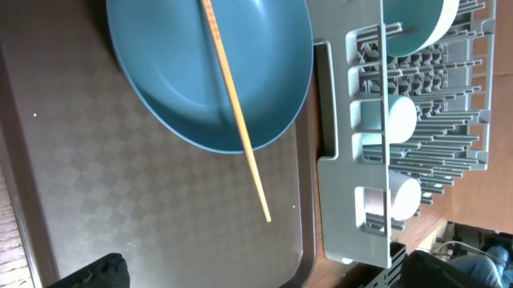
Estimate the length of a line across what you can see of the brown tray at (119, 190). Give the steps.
Real size ≈ 31.2 cm
Edges: (2, 162), (312, 162)
Size in pixels = 312 − 2 = 310 px
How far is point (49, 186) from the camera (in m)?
0.210
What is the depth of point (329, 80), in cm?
37.3
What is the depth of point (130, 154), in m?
0.246
